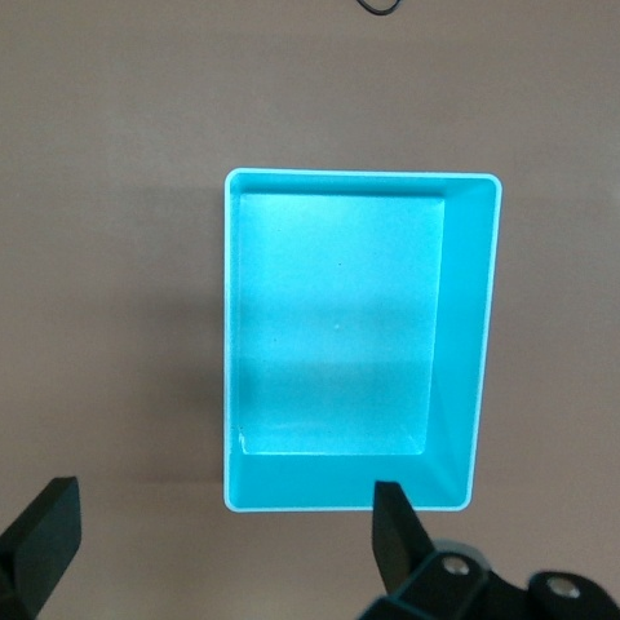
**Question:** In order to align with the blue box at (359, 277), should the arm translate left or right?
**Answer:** Right, as far as I can tell.

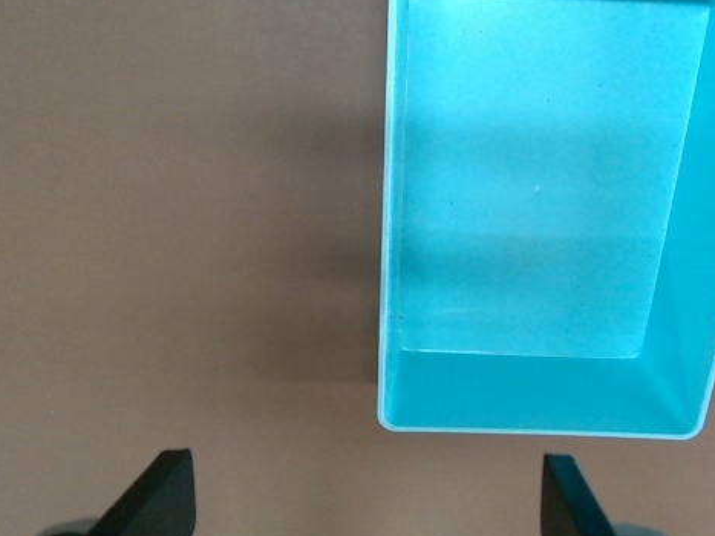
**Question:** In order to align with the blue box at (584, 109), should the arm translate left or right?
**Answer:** Right, as far as I can tell.

